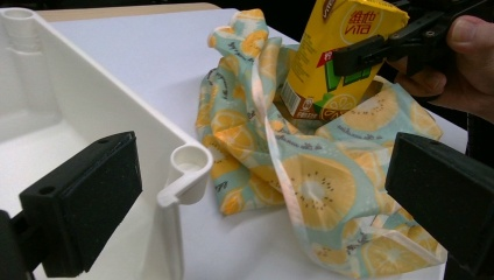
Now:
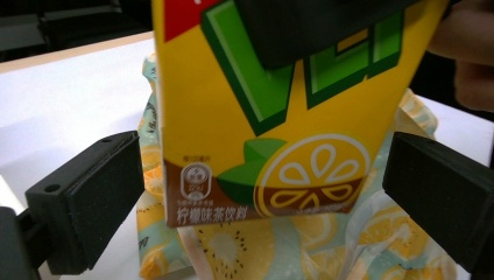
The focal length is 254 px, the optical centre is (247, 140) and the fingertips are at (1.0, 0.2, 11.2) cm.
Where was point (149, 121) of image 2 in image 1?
[222, 89]
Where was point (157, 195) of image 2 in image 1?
[232, 149]
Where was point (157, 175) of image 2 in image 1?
[231, 134]
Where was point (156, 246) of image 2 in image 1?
[236, 188]
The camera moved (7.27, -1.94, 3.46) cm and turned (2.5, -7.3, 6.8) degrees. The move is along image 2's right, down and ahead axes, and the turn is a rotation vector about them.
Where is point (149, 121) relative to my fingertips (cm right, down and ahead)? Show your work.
Match in image 1: (222, 89)
Lens distortion: small
With the camera's turn undone = (222, 89) rotated by (-2.5, 7.3, -6.8) degrees = (249, 102)
Shift in x = 249 - 149 = 100 px
Pixels from centre = 249 - 247 = 2 px
Depth = (focal length * move right - pixels from centre * move ahead) / shift = (254 * 7.27 - 2 * 3.46) / 100 = (1846.58 - 6.92) / 100 = 1839.66 / 100 = 18.4 cm
Right of the camera = (x - centre x) * depth / focal length = (149 - 247) * 18.4 / 254 = -7.1 cm
Down from the camera = (y - centre y) * depth / focal length = (121 - 140) * 18.4 / 254 = -1.4 cm
From the fingertips = (right, down, depth) - fingertips = (-7.1, -1.4, 18.4) - (1.0, 0.2, 11.2) = (-8.1, -1.6, 7.2) cm
Would the fingertips close on that exact spot? no
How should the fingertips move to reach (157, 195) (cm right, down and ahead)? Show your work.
Match in image 1: (232, 149)
Lens distortion: small
With the camera's turn undone = (232, 149) rotated by (-2.5, 7.3, -6.8) degrees = (266, 160)
Shift in x = 266 - 157 = 109 px
Pixels from centre = 266 - 247 = 19 px
Depth = (focal length * move right - pixels from centre * move ahead) / shift = (254 * 7.27 - 19 * 3.46) / 109 = (1846.58 - 65.74) / 109 = 1780.84 / 109 = 16.3 cm
Right of the camera = (x - centre x) * depth / focal length = (157 - 247) * 16.3 / 254 = -5.8 cm
Down from the camera = (y - centre y) * depth / focal length = (195 - 140) * 16.3 / 254 = 3.5 cm
From the fingertips = (right, down, depth) - fingertips = (-5.8, 3.5, 16.3) - (1.0, 0.2, 11.2) = (-6.8, 3.3, 5.1) cm
Would the fingertips close on that exact spot? no
